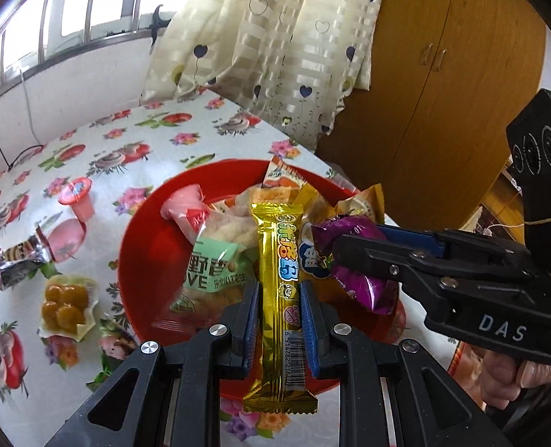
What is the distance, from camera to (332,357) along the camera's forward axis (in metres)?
0.067

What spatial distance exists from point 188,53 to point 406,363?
694 millimetres

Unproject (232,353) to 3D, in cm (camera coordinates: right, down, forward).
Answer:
(-1.5, 4.6, 7.0)

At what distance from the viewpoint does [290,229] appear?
0.447 feet

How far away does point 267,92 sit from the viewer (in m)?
0.695

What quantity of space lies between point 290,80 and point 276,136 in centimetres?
48.9

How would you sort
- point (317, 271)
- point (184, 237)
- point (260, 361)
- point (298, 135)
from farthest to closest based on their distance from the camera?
1. point (298, 135)
2. point (184, 237)
3. point (317, 271)
4. point (260, 361)

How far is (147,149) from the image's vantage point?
0.320m

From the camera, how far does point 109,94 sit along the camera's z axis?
1.348ft

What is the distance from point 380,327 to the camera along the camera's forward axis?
13.7 cm

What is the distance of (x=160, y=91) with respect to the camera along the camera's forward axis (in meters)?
0.479

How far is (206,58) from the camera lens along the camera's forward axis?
51.4 centimetres

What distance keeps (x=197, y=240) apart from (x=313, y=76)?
31.49 inches

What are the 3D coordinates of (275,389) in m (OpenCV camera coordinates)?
(0.000, 0.076, 0.083)

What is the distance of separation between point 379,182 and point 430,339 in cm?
84.3

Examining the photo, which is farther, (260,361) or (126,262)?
(126,262)

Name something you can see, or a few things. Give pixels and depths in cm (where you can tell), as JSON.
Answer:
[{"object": "pink jelly cup", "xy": [78, 200]}, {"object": "red bowl", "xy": [139, 240], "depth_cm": 15.6}, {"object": "wooden cabinet", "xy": [444, 93], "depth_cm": 53.1}, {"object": "long gold snack bar", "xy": [279, 277], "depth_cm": 11.4}, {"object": "purple packet", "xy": [356, 280], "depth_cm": 12.0}, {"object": "flowered tablecloth", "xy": [106, 159], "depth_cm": 28.6}]
